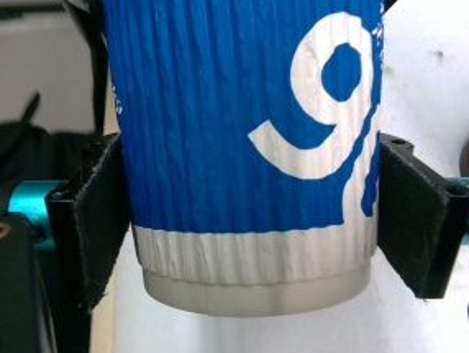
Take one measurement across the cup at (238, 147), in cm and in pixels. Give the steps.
Actual size ≈ 6.0 cm
Edges: (122, 147), (377, 147)
Size in the image = 377 - 122 = 255 px
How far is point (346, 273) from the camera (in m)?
0.081
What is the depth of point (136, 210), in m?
0.086
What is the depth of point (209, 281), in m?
0.078
